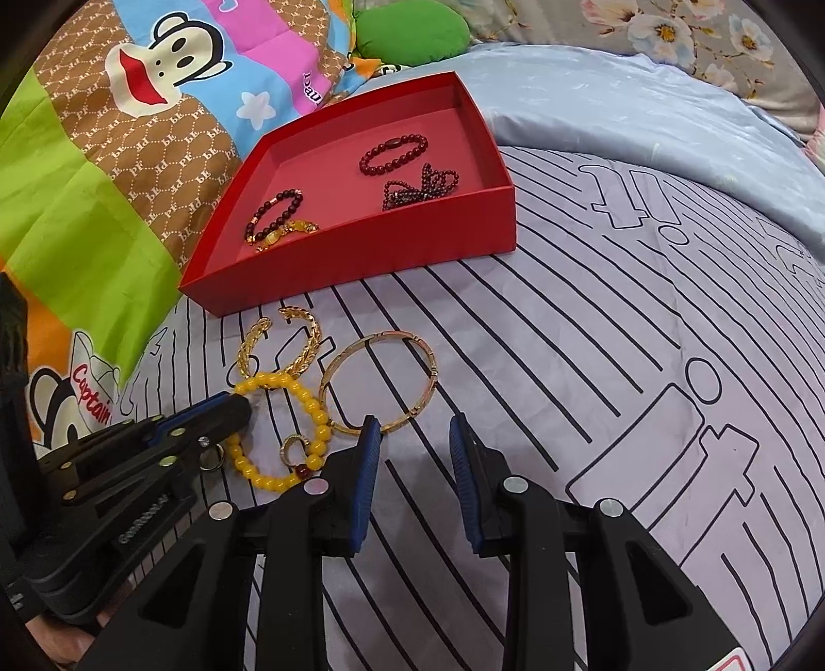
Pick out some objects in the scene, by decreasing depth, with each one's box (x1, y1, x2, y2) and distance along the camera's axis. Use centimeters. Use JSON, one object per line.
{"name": "red box", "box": [179, 73, 516, 316], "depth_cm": 31.2}
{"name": "dark beaded bracelet bundle", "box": [245, 189, 303, 245], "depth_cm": 26.0}
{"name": "dark beaded bracelet bundle", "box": [359, 134, 428, 176], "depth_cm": 25.4}
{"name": "gold bracelet", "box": [256, 220, 319, 253], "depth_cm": 23.9}
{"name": "dark beaded bracelet bundle", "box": [382, 163, 459, 211], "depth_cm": 21.9}
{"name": "gold bracelet", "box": [237, 306, 322, 379], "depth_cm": 17.2}

